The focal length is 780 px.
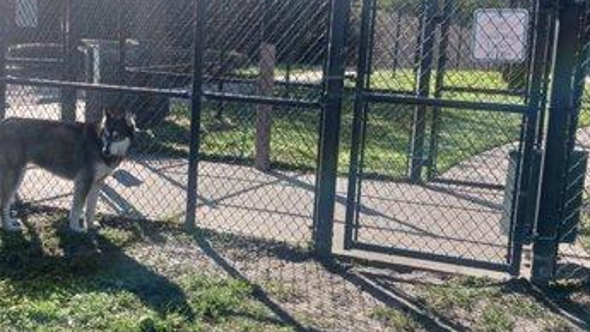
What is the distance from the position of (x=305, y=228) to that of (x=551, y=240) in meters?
2.05

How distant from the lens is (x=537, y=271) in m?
5.30

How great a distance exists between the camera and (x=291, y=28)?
1182 centimetres

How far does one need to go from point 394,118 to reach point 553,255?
9.93 metres

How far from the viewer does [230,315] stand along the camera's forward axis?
445 cm

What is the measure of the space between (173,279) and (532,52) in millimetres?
2685

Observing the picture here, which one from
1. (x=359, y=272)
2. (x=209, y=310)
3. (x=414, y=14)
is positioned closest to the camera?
(x=209, y=310)

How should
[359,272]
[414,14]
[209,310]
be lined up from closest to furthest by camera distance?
[209,310] < [359,272] < [414,14]

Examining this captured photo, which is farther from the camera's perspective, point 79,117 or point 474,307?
point 79,117

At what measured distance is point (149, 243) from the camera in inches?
225

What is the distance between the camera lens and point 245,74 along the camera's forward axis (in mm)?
13115

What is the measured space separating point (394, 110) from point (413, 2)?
5928mm

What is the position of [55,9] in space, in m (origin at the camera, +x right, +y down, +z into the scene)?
(-3.28, -2.14, 10.42)

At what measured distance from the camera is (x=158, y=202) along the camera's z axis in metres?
6.99

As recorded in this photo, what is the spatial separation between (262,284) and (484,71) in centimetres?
502

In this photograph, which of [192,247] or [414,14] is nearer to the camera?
[192,247]

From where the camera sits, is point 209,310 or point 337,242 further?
point 337,242

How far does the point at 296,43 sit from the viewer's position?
1358 centimetres

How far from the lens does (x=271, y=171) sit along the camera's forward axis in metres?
8.89

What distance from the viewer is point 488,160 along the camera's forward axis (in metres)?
10.7

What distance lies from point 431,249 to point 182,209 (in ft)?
7.13

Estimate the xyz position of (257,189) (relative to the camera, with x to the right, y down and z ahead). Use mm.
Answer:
(-384, 234, 7868)

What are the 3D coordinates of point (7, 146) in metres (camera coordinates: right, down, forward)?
(-2.22, -0.15, 5.86)
